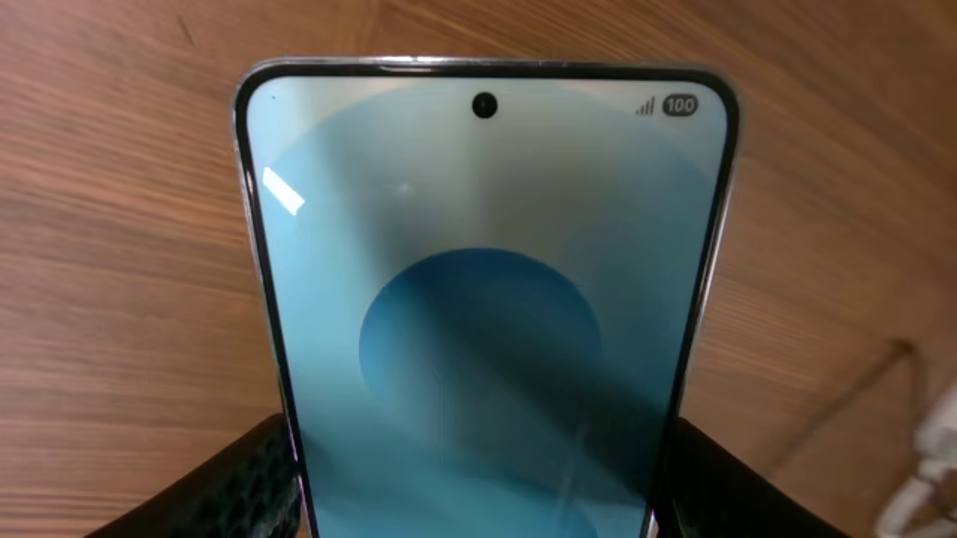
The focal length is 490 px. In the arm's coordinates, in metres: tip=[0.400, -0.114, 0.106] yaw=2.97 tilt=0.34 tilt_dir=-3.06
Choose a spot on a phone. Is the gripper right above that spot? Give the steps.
Phone: pixel (486, 195)
Where the gripper would land: (474, 441)
Offset right in the image ≈ -0.002 m
Offset up in the image ≈ 0.050 m
Image right, in the arm's axes = (cos(yaw), sin(yaw)) = (cos(2.97), sin(2.97)) = (-0.985, 0.171)
Image up, in the arm's axes = (-sin(yaw), cos(yaw)) = (-0.171, -0.985)
Move = offset right · image right + offset up · image up = -0.002 · (-0.985, 0.171) + 0.050 · (-0.171, -0.985) = (-0.007, -0.050) m
Goal = tip + move = (0.400, -0.114) + (-0.007, -0.050) = (0.393, -0.164) m
Length of the move = √((-0.007)² + (-0.050)²) = 0.050 m
Lined up (within 0.02 m)? 0.050 ≥ 0.02, so no
